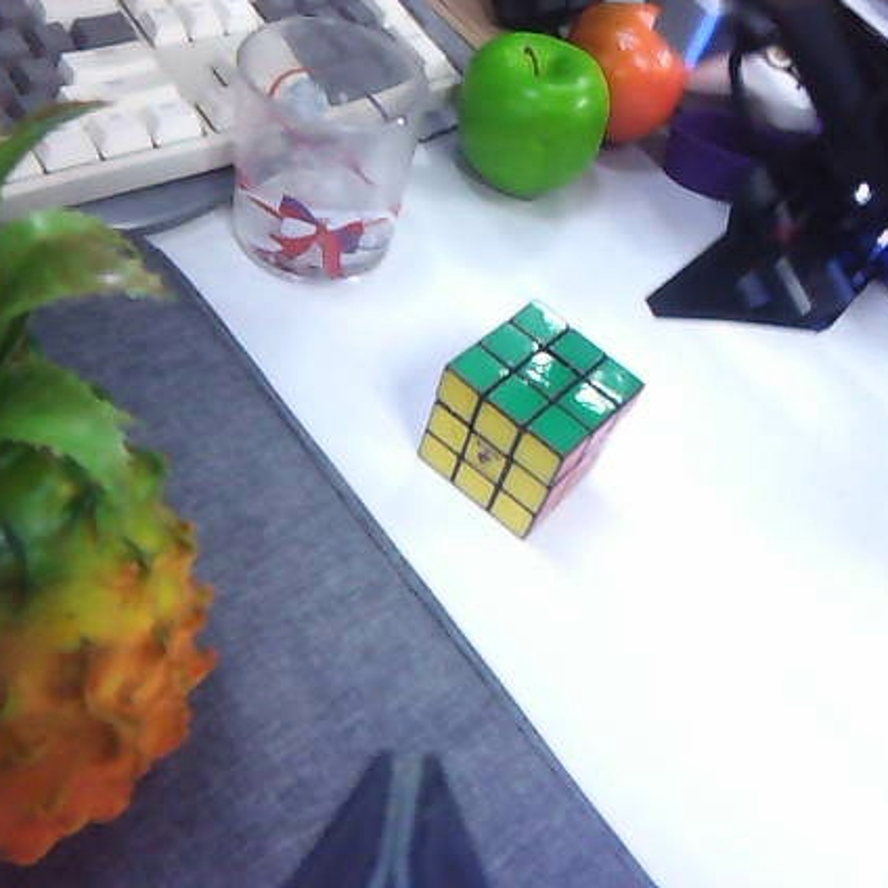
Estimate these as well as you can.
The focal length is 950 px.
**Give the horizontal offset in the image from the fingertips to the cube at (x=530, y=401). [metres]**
0.018m to the right.

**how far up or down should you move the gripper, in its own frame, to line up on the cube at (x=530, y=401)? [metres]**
Go 0.089m down.

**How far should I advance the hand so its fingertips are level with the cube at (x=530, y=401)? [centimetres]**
Still 23.0cm.

